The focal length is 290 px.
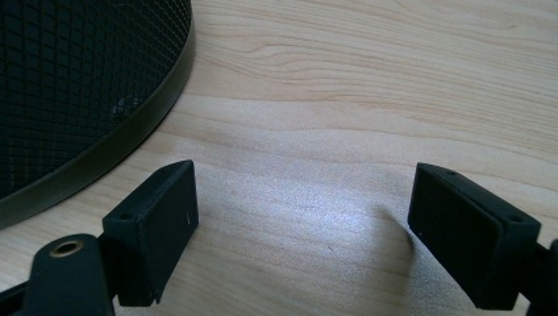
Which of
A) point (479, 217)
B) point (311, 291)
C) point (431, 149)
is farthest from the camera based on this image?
point (431, 149)

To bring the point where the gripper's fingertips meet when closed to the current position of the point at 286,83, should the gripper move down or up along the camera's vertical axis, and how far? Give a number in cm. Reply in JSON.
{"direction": "up", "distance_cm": 4.2}

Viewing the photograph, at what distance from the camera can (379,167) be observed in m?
0.117

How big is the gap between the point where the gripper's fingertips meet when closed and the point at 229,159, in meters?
0.029

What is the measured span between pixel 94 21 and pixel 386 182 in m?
0.112

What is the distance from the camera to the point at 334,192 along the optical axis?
0.361 feet

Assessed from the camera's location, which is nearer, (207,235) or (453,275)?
(453,275)

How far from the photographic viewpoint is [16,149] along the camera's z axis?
78 millimetres

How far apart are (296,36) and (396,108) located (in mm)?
66

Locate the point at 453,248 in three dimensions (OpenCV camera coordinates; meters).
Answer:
(0.044, 0.023, 0.071)

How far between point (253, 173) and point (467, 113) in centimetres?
10.5

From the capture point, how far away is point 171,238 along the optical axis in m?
0.072

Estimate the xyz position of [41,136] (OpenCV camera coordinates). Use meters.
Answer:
(-0.068, -0.006, 0.081)

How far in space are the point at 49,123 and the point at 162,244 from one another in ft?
0.167

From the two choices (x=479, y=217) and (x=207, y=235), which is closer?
(x=479, y=217)

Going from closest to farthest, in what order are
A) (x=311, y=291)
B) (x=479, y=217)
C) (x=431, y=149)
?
(x=479, y=217) < (x=311, y=291) < (x=431, y=149)

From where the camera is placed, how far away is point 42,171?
0.087 m

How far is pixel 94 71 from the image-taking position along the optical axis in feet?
0.283

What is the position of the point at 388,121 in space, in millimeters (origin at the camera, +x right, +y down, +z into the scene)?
(50, -16, 129)

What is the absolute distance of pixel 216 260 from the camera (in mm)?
95

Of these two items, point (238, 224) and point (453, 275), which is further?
point (238, 224)

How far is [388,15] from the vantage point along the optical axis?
0.556ft

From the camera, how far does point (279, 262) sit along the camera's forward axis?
0.316 ft

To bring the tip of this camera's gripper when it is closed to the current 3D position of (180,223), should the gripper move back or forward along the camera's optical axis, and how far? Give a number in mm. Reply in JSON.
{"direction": "back", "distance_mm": 35}

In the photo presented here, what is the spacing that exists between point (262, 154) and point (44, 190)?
75mm

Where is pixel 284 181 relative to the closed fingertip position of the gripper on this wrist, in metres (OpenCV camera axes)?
(-0.006, 0.002, -0.001)

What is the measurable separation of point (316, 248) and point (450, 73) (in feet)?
0.384
